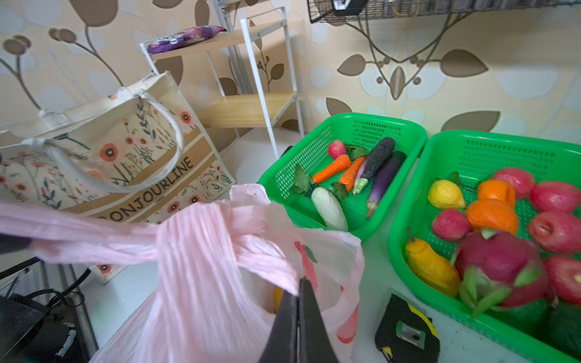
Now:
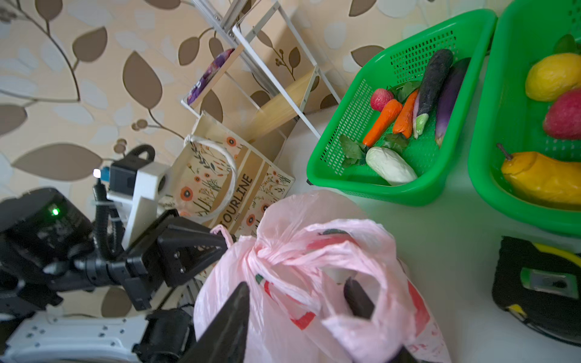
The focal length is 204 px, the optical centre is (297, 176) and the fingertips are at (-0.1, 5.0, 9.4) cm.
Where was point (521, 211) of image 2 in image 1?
[410, 280]
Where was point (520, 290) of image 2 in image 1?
[393, 337]
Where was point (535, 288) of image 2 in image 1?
[402, 337]
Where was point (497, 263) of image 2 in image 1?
[384, 313]
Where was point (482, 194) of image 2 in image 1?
[393, 260]
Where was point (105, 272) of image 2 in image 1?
out of view
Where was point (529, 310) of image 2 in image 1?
[394, 353]
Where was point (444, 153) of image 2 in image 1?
[375, 219]
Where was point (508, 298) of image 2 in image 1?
[384, 341]
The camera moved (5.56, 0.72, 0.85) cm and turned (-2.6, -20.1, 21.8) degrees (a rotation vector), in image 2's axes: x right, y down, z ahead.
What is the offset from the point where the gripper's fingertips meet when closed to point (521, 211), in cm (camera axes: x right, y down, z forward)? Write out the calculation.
In image 1: (410, 280)
Lens distortion: small, but non-square pixels can throw off triangulation
Estimated depth ≈ 17.6 cm
Right of the camera = (x − centre x) × depth / focal length = (521 − 297) × 17.6 / 204 = 19.3 cm
Down from the camera = (y − centre y) × depth / focal length = (211 − 176) × 17.6 / 204 = 3.0 cm
From the fingertips = (right, down, depth) − fingertips = (19.3, 3.0, 17.6) − (-0.1, 5.0, 9.4) = (19.4, -2.0, 8.2) cm
Between the fingers? no
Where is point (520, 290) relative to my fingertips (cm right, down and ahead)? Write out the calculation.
In image 1: (393, 337)
Lens distortion: small, but non-square pixels can throw off triangulation
Estimated depth ≈ 19.3 cm
Right of the camera ≈ 21.2 cm
Down from the camera ≈ 10.2 cm
From the fingertips = (right, down, depth) − fingertips = (21.2, 10.2, 19.3) − (-0.1, 5.0, 9.4) = (21.3, 5.2, 9.9) cm
Between the fingers? no
